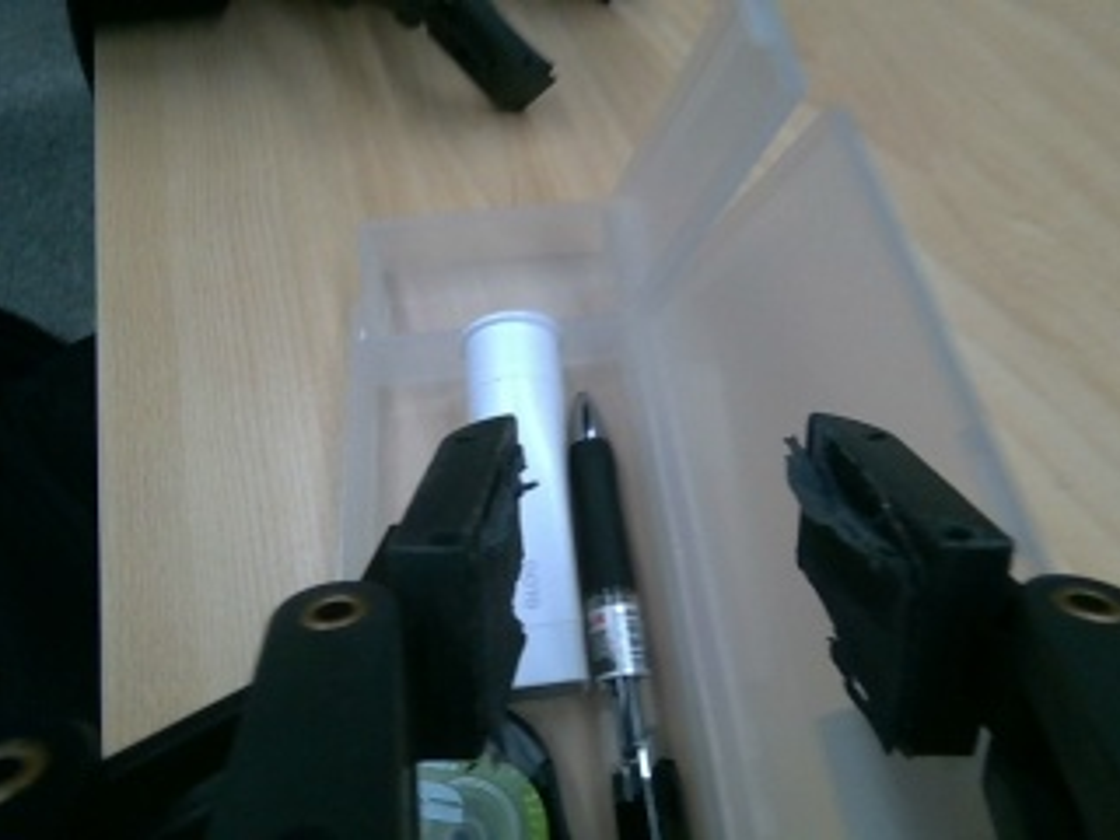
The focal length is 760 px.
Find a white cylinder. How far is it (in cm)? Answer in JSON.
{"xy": [512, 369], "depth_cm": 18.7}
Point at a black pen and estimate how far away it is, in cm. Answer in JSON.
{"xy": [600, 526], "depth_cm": 17.4}
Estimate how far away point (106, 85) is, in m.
0.27
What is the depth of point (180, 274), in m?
0.23
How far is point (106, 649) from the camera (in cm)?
17.1
